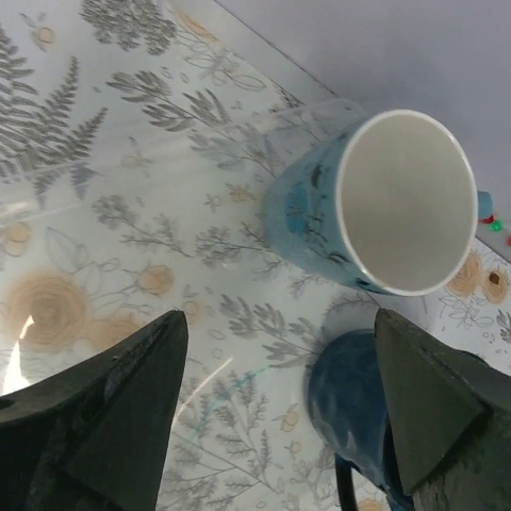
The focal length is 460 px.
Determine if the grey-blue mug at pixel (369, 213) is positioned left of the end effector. nope
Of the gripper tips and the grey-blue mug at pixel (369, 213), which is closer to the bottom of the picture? The gripper tips are closer to the bottom edge than the grey-blue mug at pixel (369, 213).
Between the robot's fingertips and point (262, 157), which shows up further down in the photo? In the photo, the robot's fingertips appear further down.
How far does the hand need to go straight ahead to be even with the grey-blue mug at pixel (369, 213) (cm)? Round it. Looking down the gripper's axis, the fingertips are behind the grey-blue mug at pixel (369, 213) by 10 centimeters.
